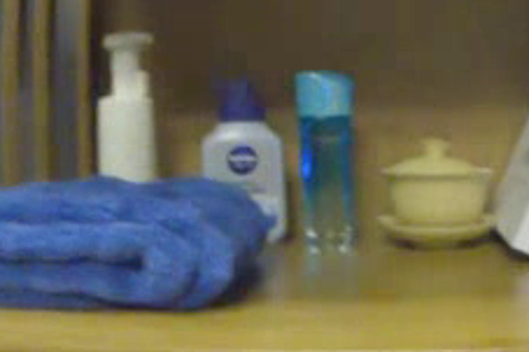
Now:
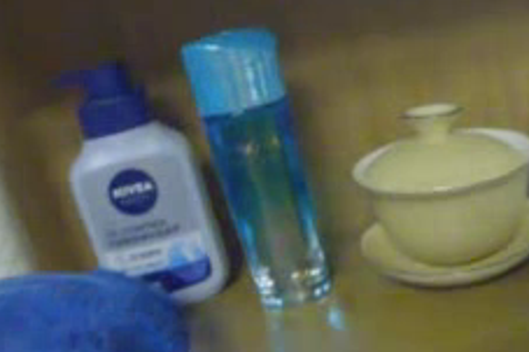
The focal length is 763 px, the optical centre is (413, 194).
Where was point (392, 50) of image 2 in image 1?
[419, 116]
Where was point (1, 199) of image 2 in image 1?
[151, 153]
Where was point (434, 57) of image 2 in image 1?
[445, 125]
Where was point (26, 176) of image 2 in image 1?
[166, 149]
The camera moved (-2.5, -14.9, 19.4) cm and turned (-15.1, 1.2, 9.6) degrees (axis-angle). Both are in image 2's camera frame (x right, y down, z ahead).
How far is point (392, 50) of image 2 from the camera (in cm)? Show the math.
Match in image 1: (419, 116)
Lens distortion: too large to triangulate
Depth by eye ≈ 40.4 cm
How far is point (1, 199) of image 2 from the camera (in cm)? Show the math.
Match in image 1: (151, 153)
Lens distortion: too large to triangulate
Depth by eye ≈ 34.8 cm
